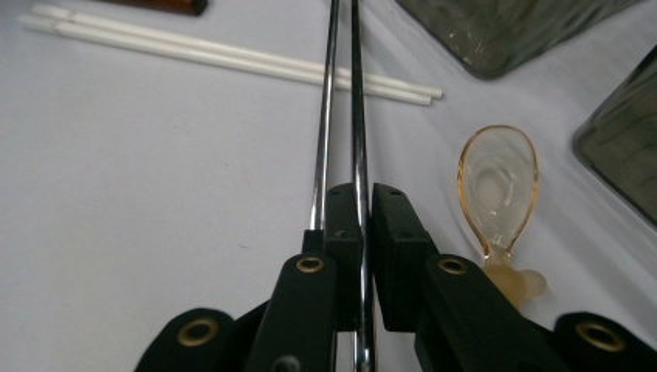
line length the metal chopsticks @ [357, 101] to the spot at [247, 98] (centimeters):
5
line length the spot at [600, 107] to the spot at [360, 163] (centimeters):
9
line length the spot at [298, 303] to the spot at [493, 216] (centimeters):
9
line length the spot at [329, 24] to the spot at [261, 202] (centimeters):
10
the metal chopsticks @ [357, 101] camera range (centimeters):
15
